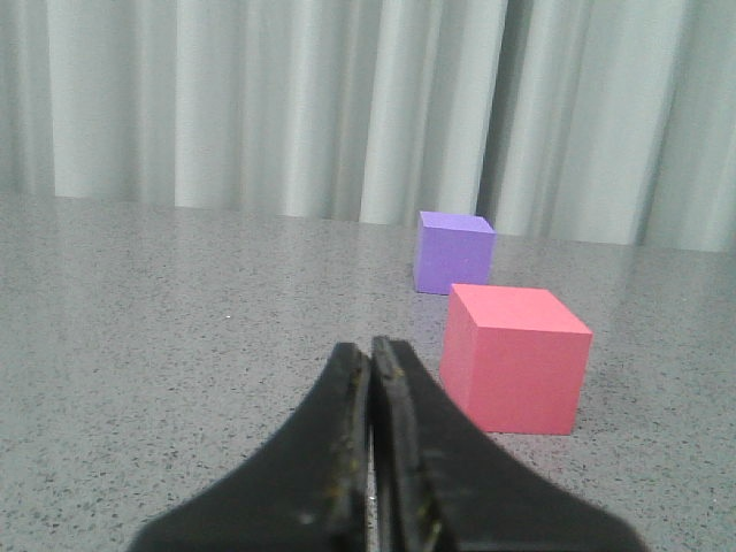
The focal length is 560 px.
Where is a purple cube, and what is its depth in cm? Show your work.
Pixel: (453, 242)
Opposite edges: (417, 251), (491, 258)
Size in pixels = √((491 − 417)² + (258 − 251)²) = 74 px
Real size ≈ 6.4 cm
Distance from the camera = focal length × real size / size in pixels = 560 × 6.4 / 74 = 48.4 cm
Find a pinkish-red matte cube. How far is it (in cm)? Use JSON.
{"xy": [514, 355], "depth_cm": 28.7}
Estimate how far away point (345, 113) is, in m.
0.708
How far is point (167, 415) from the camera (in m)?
0.287
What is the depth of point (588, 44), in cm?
69.9
